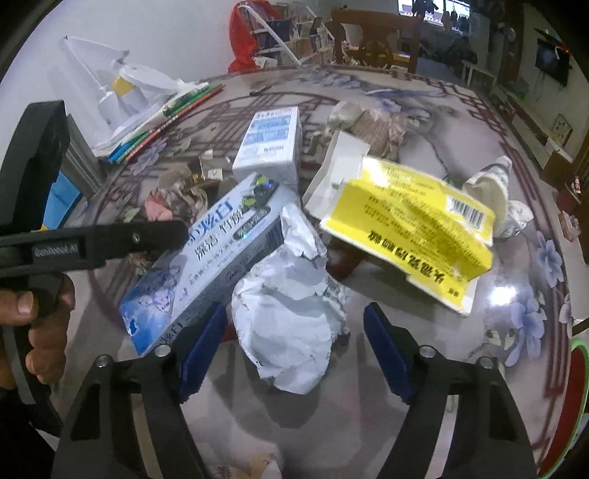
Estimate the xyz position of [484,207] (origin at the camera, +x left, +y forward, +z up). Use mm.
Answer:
(-140, 121, 30)

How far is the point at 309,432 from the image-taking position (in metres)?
0.102

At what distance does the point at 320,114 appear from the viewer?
10.88 inches

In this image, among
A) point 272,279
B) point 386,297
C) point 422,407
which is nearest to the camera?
point 422,407

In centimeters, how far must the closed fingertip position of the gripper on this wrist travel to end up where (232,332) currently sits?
5.0

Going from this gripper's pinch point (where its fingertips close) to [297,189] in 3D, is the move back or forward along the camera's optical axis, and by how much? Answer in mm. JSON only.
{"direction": "forward", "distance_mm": 65}

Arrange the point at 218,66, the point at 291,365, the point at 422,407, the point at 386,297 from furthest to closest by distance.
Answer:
the point at 218,66 → the point at 386,297 → the point at 291,365 → the point at 422,407

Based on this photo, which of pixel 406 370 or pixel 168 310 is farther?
pixel 168 310

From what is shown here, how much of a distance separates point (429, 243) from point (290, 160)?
0.382 feet

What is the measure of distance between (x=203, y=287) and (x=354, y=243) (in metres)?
0.092

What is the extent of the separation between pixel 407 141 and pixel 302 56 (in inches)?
41.92

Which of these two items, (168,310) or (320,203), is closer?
(168,310)

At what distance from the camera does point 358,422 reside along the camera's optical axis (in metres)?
0.101

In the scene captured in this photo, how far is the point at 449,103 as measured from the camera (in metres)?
0.285

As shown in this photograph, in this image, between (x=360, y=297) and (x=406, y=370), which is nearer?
(x=406, y=370)

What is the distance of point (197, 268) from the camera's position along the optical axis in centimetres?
12.7

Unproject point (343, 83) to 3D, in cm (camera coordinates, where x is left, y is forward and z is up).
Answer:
(-9.5, 34.7, 31.9)

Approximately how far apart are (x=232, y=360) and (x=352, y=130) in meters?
0.188

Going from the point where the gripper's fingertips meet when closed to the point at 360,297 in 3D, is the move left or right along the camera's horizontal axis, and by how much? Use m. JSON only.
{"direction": "right", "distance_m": 0.042}

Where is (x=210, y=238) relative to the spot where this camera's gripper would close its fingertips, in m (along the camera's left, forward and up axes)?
(0.055, 0.008, 0.043)

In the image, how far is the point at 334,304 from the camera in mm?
100

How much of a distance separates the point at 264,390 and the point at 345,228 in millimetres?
113

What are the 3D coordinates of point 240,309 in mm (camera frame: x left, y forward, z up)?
(25, 98, -28)

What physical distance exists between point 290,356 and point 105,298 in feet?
0.706

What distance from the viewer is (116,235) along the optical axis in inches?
3.53

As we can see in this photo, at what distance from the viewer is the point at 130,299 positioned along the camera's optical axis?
0.123 meters

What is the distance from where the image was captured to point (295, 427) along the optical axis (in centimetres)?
10.4
